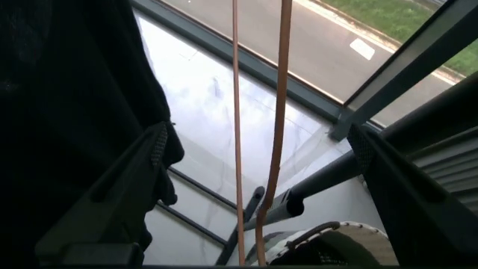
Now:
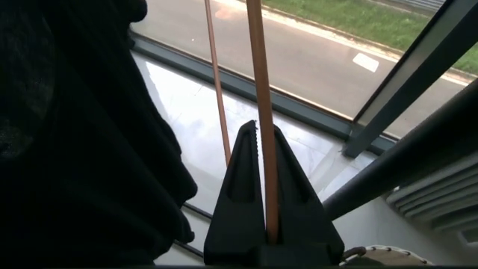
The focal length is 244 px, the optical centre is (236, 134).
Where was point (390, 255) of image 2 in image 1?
[361, 231]
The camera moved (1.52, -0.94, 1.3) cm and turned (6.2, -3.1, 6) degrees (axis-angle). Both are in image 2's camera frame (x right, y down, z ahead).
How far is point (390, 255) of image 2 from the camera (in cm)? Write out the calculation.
Same point in image 1: (361, 231)
Lens distortion: small
With the camera's turn undone = (361, 231) rotated by (-6.2, 3.1, -6) degrees = (397, 251)
Disparity in x = 397 − 390 = 7 px, too small to triangulate
Estimated depth ≈ 65.6 cm
